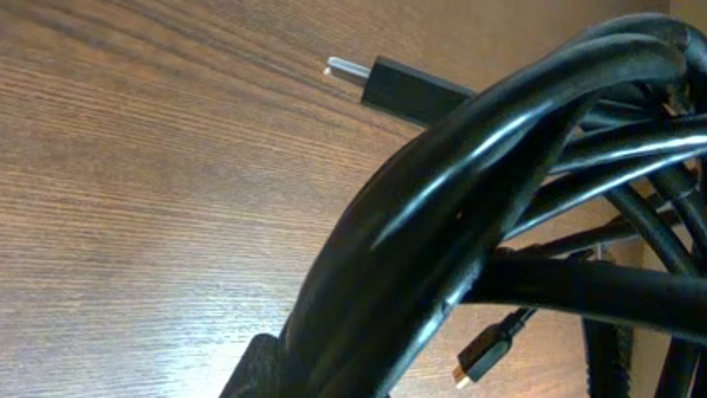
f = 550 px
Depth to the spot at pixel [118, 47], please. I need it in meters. 0.245 meters
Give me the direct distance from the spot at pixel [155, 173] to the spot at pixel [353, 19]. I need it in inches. 6.7 inches
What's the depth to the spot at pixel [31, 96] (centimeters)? 22.1 centimeters
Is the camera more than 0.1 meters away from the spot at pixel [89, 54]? yes
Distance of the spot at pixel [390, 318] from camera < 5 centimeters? no
